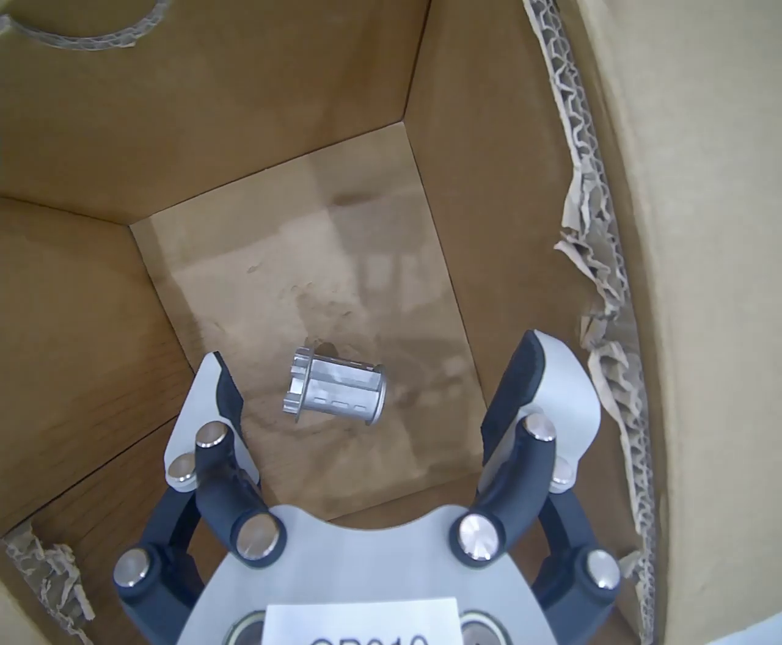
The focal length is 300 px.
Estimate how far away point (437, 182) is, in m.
0.183
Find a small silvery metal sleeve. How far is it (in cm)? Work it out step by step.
Pixel: (334, 391)
Edges: (291, 379), (384, 400)
Size in pixels = √((384 - 291)² + (400 - 379)²) = 95 px
Real size ≈ 6.2 cm
Depth = focal length · real size / size in pixels = 300 · 6.2 / 95 = 19.6 cm
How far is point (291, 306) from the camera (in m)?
0.225
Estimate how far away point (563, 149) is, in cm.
7.9
